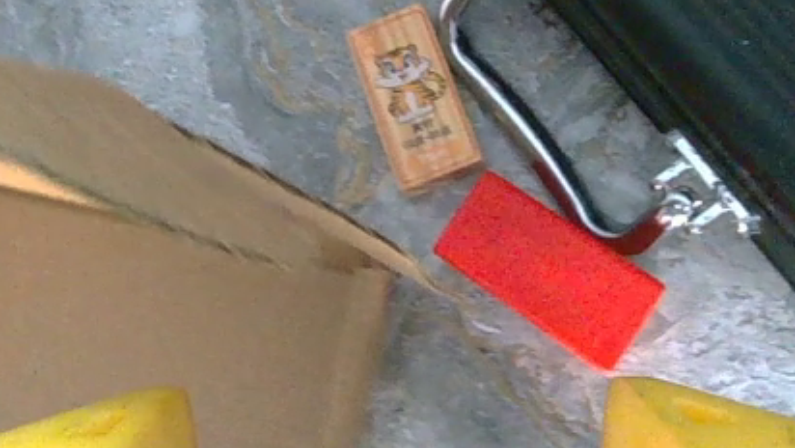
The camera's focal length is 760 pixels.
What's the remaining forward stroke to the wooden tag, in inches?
6.3 inches

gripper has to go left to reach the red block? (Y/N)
N

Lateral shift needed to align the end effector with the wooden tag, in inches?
right 0.3 inches

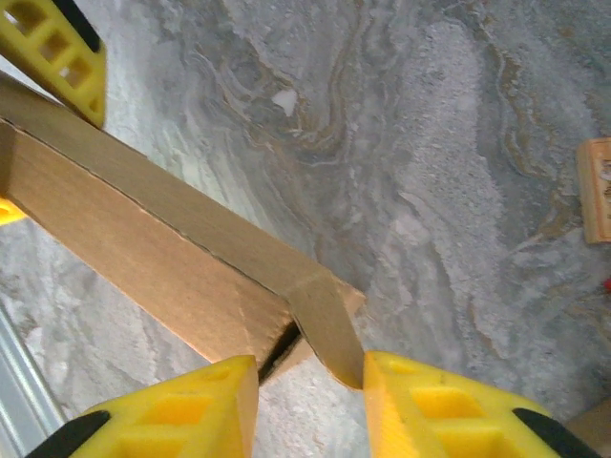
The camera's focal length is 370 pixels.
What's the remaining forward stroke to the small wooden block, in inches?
5.1 inches

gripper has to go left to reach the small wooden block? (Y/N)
N

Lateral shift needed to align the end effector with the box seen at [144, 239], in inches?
left 1.8 inches

